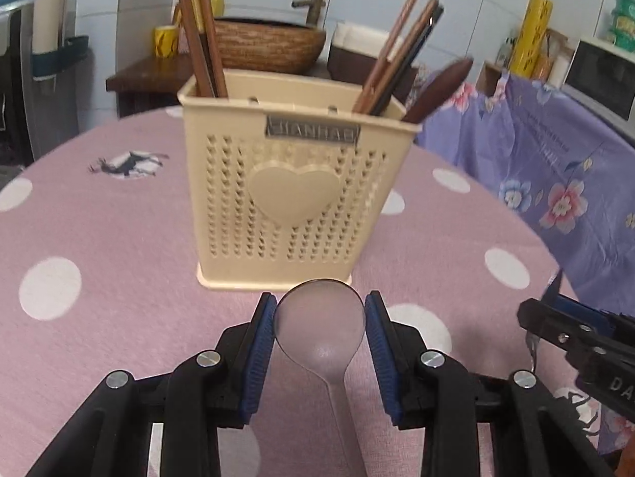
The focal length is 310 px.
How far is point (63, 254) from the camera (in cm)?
21.9
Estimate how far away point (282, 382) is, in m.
0.191
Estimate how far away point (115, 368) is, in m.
0.164
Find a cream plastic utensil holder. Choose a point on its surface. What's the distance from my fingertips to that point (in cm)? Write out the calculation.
Where the fingertips would meet: at (320, 301), depth ≈ 13.1 cm
Cream plastic utensil holder: at (290, 176), depth ≈ 18.1 cm
Ahead = object depth - fingertip depth = 18.1 - 13.1 = 5.0 cm
Right of the fingertips ≈ -1.8 cm
Down from the fingertips ≈ -6.0 cm
Straight-line distance = √(ahead² + right² + down²) = √(5.0² + (-1.8)² + (-6.0)²) = 8.0 cm
